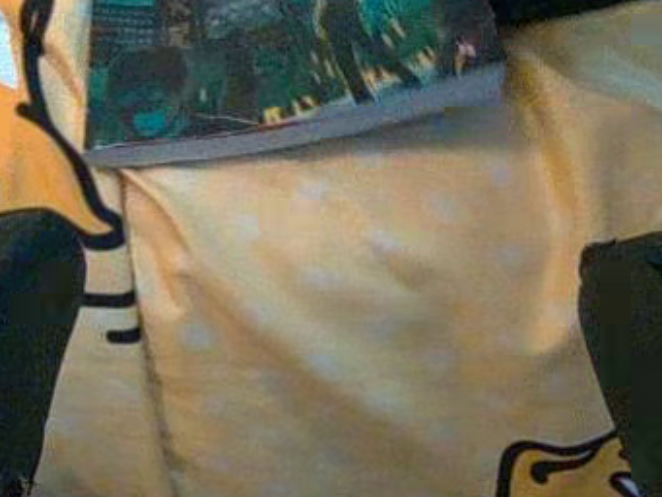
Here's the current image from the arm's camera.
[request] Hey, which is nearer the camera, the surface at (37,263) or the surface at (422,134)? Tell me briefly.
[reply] The surface at (37,263), by the look of it.
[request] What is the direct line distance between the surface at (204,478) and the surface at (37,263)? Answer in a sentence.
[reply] I get 25.3 cm.
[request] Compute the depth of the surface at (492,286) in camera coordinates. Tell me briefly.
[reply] 27.7 cm.
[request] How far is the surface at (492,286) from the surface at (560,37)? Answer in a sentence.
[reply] It's about 8.9 cm.
